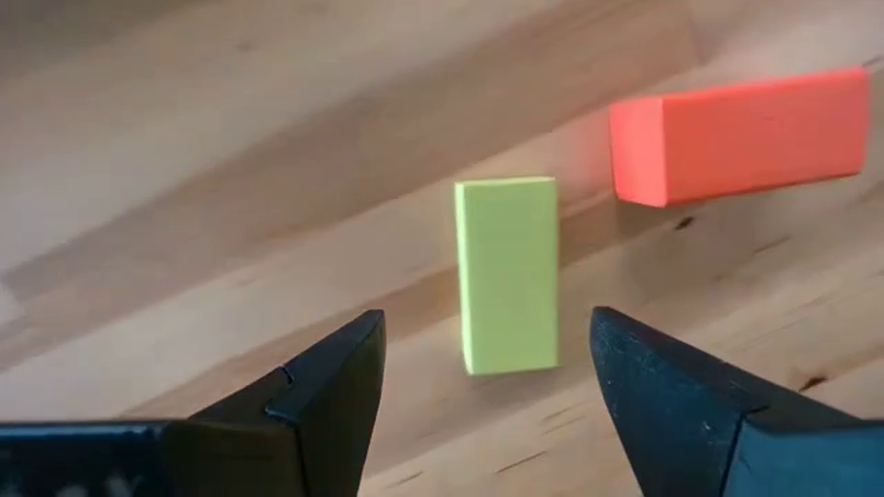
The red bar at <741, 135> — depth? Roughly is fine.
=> 5 inches
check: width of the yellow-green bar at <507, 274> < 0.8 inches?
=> nope
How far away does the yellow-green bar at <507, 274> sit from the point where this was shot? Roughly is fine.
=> 5 inches
